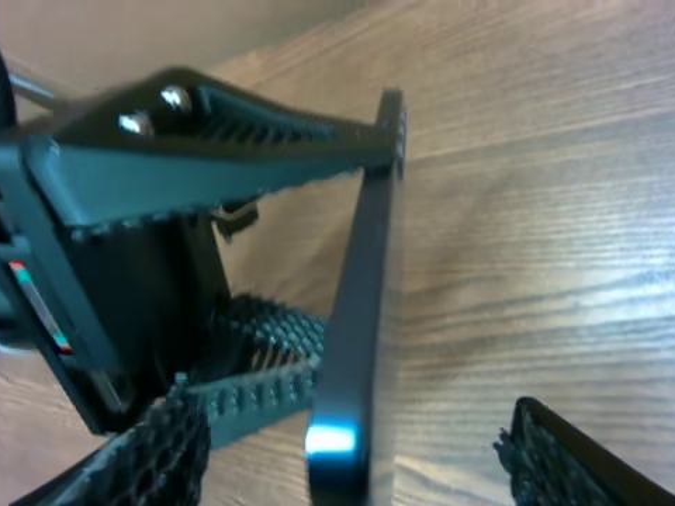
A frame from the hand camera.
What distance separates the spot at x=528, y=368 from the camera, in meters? 0.265
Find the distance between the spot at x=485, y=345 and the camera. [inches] 11.1
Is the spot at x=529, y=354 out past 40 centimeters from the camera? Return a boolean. false
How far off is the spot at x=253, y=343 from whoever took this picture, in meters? 0.178
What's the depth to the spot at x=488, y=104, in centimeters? 32.2
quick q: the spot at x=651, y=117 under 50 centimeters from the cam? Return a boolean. true
